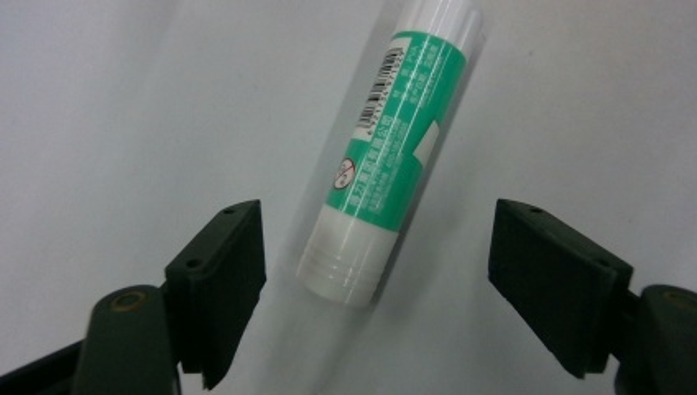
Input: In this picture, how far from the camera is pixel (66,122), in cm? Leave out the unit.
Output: 13.7
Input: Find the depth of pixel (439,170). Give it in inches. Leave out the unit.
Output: 4.9
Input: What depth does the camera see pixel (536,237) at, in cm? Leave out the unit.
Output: 7.7
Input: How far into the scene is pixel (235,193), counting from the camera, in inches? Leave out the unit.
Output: 5.1
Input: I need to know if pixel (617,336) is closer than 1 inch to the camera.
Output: No
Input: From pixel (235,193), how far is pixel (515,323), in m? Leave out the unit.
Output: 0.108
